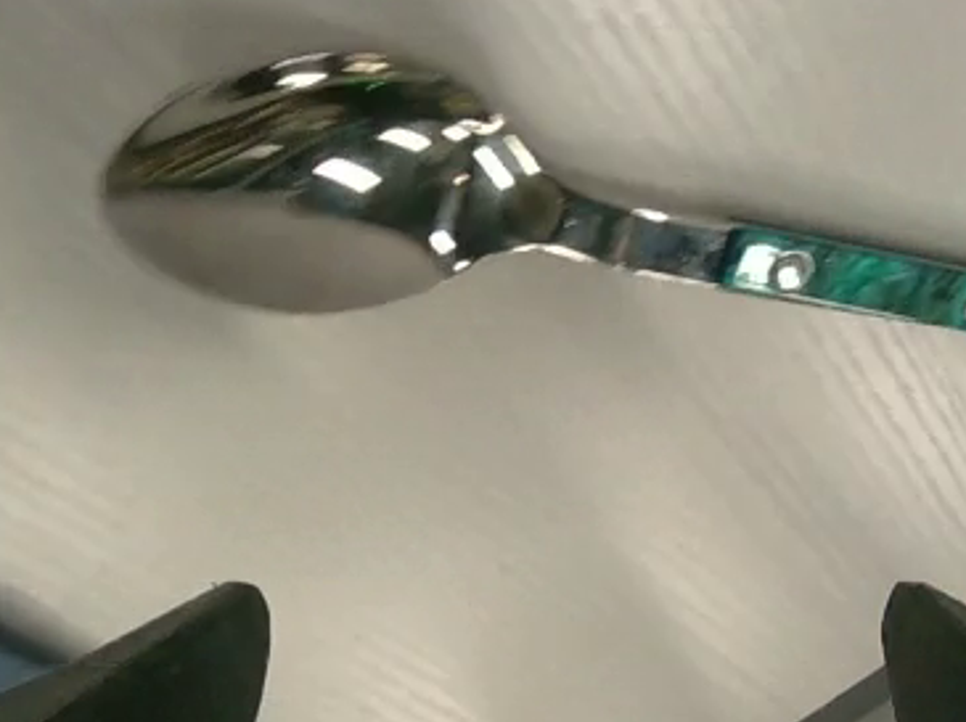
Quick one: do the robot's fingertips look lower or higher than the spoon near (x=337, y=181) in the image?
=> Lower
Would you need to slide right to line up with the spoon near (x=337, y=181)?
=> No
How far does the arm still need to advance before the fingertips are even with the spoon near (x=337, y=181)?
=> 4.6 cm
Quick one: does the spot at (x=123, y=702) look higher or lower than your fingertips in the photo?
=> Lower
